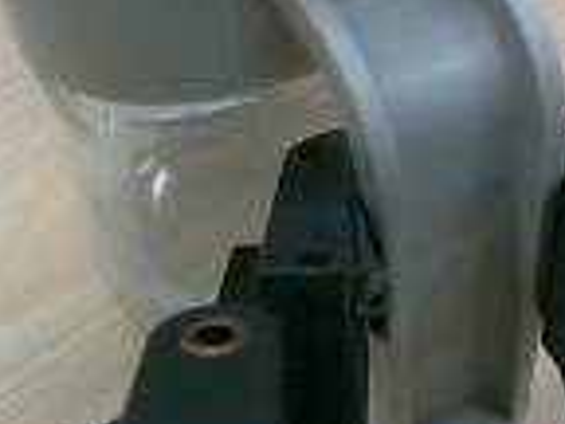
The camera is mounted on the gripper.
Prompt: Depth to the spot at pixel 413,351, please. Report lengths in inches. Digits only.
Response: 3.8

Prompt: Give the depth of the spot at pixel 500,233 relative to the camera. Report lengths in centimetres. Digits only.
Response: 9.4

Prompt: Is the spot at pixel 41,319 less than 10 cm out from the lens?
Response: No.

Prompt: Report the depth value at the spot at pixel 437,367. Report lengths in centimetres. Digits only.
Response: 10.2

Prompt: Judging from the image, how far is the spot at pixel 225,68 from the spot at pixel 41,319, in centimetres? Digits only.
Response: 9.5

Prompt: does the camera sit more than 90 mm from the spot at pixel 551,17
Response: Yes.

